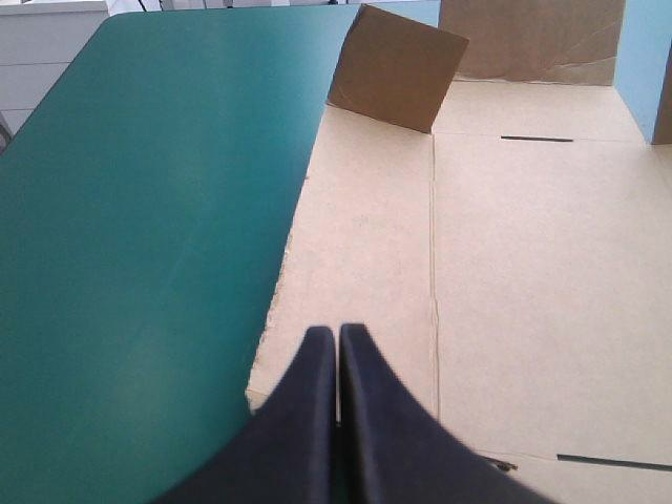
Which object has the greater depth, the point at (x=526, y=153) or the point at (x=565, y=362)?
the point at (x=526, y=153)

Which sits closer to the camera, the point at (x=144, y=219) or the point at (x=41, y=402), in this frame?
the point at (x=41, y=402)

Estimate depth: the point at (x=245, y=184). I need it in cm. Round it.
43 centimeters

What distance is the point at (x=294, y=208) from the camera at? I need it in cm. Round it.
40 centimeters

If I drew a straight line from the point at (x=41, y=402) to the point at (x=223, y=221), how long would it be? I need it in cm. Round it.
16 centimeters

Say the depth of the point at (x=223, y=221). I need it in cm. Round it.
39 centimeters

